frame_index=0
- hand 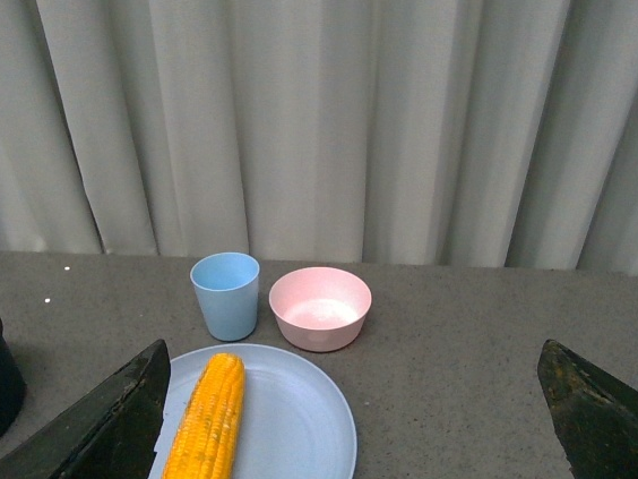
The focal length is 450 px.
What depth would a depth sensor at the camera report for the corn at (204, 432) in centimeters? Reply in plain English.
The corn at (204, 432) sits about 35.6 centimeters away.
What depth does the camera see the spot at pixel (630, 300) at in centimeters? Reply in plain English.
Estimated at 60.1 centimeters.
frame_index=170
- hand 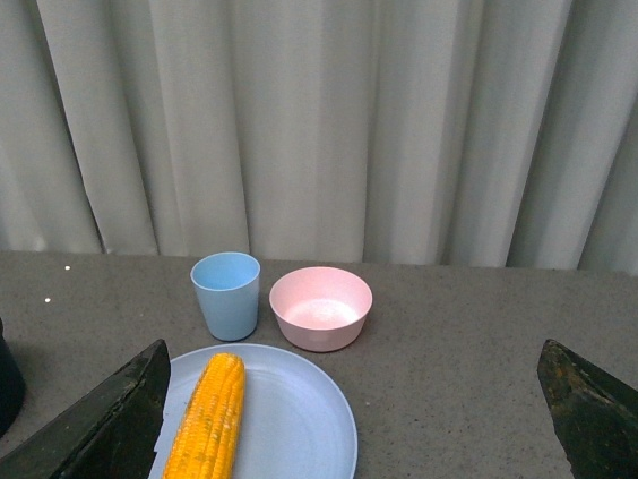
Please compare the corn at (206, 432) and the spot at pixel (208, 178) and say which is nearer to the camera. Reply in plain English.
The corn at (206, 432) is the nearer one.
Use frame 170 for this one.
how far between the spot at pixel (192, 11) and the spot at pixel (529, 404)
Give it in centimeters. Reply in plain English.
About 55.1 centimeters.
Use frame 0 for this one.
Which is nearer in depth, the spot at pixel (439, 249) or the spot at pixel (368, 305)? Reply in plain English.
The closer one is the spot at pixel (368, 305).
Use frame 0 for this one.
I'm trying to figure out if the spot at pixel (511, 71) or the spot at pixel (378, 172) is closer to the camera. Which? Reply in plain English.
The spot at pixel (511, 71) is closer to the camera.
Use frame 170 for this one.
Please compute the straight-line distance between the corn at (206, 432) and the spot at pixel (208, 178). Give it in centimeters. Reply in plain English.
About 35.6 centimeters.
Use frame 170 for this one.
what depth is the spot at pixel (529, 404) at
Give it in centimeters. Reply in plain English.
It's roughly 44.6 centimeters from the lens.
